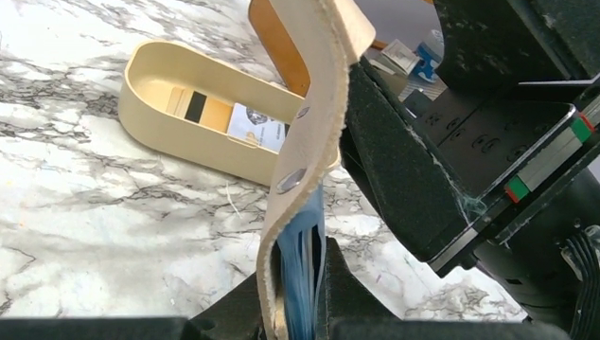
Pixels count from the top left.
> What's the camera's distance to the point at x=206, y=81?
approx. 399 mm
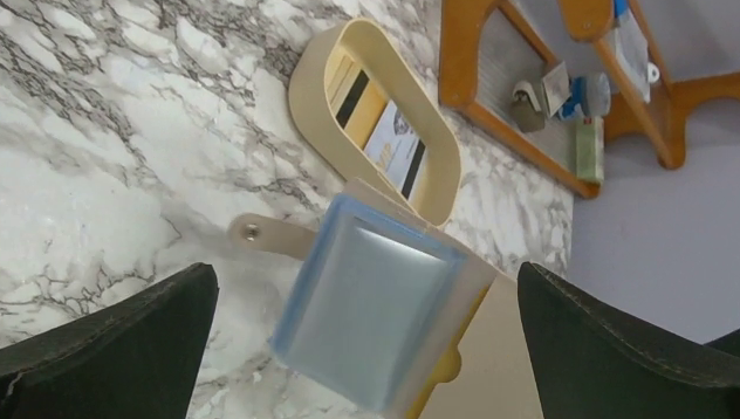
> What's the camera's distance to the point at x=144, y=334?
approx. 105 mm
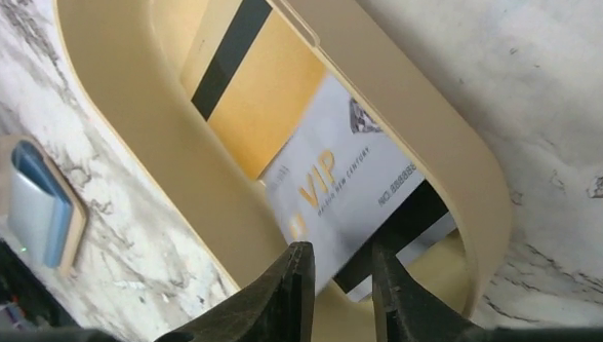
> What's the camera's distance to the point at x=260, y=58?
approx. 176 mm
